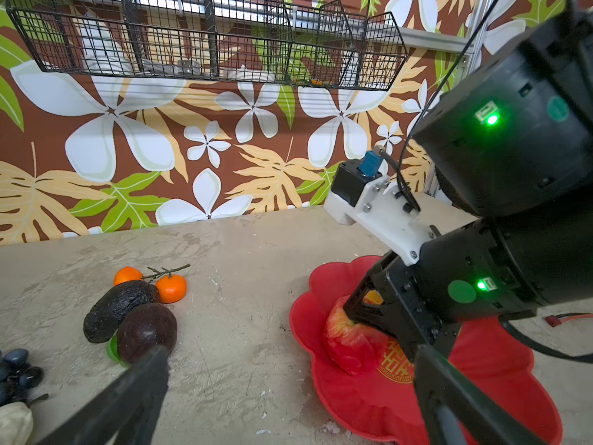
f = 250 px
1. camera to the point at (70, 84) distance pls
approx. 42.6 cm
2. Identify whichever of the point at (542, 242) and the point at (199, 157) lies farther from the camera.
the point at (199, 157)
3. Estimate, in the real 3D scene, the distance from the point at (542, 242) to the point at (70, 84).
approx. 64.4 cm
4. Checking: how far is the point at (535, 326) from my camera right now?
approx. 36.3 cm
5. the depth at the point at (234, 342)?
approx. 30.8 cm
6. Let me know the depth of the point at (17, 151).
approx. 43.5 cm
